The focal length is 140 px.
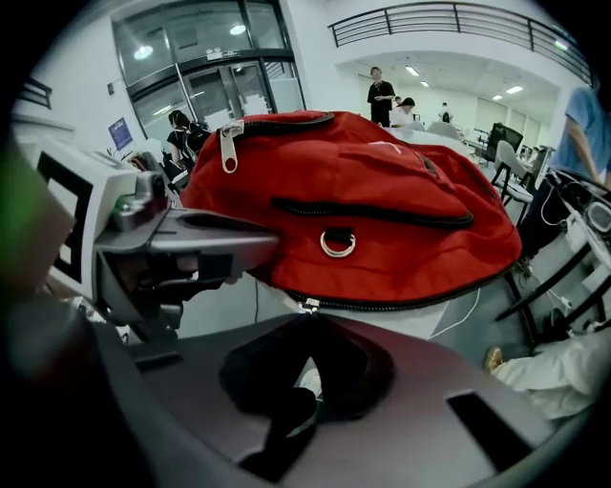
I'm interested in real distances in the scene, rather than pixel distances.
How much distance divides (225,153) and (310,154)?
0.07 metres

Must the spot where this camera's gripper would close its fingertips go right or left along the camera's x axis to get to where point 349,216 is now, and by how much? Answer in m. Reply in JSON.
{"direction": "right", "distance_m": 0.042}

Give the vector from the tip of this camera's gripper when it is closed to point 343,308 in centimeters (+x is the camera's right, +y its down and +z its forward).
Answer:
(3.3, 0.0, 0.3)

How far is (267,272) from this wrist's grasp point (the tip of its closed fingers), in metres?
0.05

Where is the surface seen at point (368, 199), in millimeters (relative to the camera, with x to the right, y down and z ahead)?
(46, -35, 110)

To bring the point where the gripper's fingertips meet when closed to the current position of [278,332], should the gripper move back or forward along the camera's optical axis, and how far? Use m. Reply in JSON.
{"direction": "back", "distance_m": 0.034}

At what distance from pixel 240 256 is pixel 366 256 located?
102 millimetres

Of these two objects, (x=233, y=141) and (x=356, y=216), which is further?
(x=356, y=216)

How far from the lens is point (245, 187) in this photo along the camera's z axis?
111mm

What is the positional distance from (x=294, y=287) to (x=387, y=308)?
0.256 feet

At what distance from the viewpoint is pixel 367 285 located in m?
0.11

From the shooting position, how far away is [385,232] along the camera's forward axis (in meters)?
0.12

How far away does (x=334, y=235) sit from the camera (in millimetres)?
131

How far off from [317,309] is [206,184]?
0.16m

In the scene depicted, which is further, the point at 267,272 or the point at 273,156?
the point at 267,272

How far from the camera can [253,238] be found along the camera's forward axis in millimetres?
104

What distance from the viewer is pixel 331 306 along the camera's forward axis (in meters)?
0.11

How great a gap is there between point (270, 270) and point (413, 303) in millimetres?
127

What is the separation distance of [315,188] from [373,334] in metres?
0.11

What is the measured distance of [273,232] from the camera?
129mm

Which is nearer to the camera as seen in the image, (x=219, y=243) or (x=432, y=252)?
(x=219, y=243)

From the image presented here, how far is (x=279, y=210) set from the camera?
12.6cm

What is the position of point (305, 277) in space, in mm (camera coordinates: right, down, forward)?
(-5, 30, 124)

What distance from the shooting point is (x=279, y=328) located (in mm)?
76

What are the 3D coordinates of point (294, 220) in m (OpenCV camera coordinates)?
(-0.016, -0.021, 0.134)
